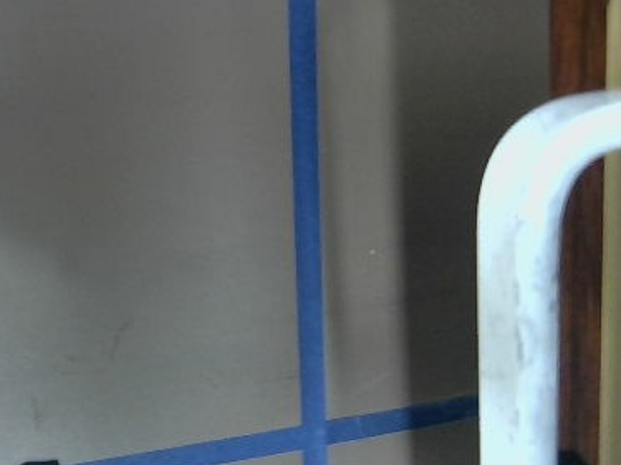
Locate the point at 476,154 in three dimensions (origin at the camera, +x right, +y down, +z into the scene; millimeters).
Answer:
(62, -29, 295)

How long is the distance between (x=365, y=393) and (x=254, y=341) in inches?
2.03

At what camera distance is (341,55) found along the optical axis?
26.7 centimetres

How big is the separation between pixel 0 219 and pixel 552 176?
0.175 metres

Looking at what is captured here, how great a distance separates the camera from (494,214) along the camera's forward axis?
0.133 m

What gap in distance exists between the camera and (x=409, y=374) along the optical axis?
0.307m

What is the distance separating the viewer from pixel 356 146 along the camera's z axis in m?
0.276

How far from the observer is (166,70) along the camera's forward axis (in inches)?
9.66

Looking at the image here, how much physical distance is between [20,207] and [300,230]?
0.097 m

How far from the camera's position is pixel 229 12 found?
0.816 ft

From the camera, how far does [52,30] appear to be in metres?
0.230

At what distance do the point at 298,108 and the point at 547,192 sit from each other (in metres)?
0.147

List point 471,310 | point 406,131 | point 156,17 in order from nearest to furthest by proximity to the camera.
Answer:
1. point 156,17
2. point 406,131
3. point 471,310

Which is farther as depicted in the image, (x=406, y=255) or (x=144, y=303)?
(x=406, y=255)

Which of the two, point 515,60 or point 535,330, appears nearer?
point 535,330

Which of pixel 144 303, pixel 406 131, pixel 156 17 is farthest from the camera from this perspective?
pixel 406 131

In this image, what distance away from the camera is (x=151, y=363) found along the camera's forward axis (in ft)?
0.876

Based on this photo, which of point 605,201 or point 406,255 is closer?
point 605,201

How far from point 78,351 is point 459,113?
16.1 cm

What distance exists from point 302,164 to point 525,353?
0.491 feet

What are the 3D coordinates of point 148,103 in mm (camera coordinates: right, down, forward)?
(-53, -42, 246)

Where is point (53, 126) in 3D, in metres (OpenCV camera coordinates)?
(-0.081, -0.034, 0.236)

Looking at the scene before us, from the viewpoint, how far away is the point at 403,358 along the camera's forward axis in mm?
304
